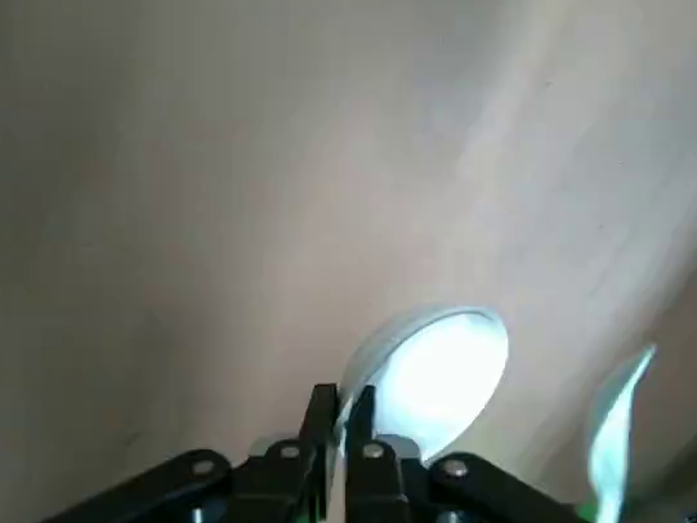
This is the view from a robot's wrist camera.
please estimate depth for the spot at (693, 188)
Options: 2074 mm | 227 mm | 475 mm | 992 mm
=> 475 mm
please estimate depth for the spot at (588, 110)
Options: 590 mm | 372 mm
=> 372 mm
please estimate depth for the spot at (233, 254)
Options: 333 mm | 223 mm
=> 333 mm
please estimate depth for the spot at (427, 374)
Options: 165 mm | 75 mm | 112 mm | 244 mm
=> 165 mm
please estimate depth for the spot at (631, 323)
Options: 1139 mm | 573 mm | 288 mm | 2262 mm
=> 573 mm
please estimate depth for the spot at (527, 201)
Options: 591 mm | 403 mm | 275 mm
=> 403 mm
